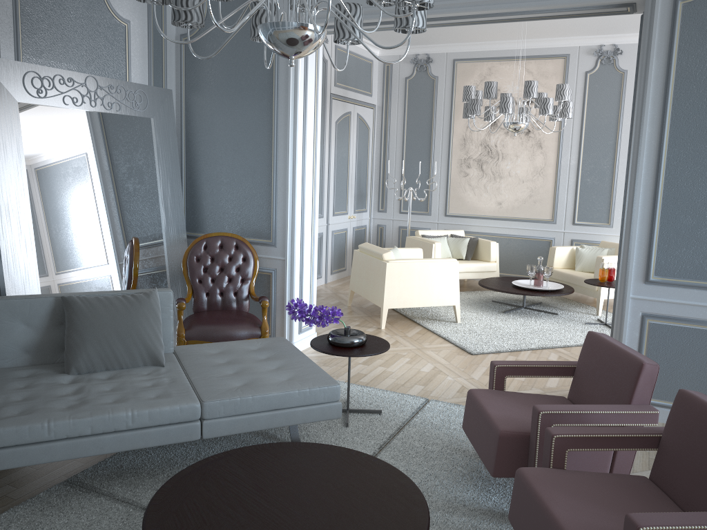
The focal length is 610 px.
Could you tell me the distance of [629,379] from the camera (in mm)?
2281

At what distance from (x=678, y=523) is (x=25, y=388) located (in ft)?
7.62

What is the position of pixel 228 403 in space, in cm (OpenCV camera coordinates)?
(-50, 59, 243)

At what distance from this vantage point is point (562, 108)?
5391 mm

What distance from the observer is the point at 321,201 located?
6.56 meters

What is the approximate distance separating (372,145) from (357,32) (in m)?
5.27

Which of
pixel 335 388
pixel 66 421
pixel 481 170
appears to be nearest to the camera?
pixel 66 421

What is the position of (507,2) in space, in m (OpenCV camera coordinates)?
(0.85, -1.39, 3.37)

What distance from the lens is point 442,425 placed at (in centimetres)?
311

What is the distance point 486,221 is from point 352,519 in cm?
570

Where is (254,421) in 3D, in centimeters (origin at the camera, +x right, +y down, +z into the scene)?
(-40, 68, 248)

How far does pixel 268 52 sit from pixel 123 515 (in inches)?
115

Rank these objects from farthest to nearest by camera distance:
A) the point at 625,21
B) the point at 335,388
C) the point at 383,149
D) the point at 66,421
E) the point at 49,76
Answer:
the point at 383,149, the point at 625,21, the point at 49,76, the point at 335,388, the point at 66,421

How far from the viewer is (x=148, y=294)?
9.38 ft

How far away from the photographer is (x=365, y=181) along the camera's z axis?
7.55 meters

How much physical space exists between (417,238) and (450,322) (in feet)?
5.48

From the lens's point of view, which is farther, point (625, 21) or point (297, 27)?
point (625, 21)

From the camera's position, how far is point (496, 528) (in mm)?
2224

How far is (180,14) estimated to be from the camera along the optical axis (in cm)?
218

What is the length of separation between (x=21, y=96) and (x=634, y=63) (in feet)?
18.8

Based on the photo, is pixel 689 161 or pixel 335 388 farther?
pixel 689 161

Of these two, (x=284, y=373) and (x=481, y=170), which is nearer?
(x=284, y=373)

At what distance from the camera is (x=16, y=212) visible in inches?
126
